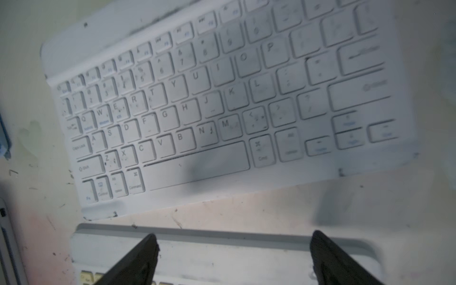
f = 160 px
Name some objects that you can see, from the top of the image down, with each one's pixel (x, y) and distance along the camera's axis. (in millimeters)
white wireless keyboard: [158, 104], 120 mm
white wireless keyboard: [186, 257], 127 mm

